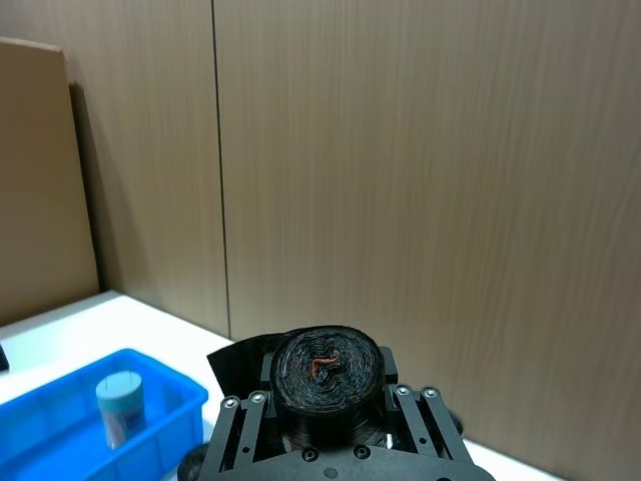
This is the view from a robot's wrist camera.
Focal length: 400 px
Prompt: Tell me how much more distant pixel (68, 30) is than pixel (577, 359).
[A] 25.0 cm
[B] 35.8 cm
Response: B

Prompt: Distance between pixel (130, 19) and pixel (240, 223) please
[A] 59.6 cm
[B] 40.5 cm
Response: B

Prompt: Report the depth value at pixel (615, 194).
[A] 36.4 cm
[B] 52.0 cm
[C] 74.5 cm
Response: A

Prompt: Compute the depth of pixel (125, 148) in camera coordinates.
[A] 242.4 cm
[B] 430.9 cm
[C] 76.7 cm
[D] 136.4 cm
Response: C

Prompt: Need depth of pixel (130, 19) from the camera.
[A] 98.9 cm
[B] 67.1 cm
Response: B

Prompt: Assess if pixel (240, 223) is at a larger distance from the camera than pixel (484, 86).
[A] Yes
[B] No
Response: A

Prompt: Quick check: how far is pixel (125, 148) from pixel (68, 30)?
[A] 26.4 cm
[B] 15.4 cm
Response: A

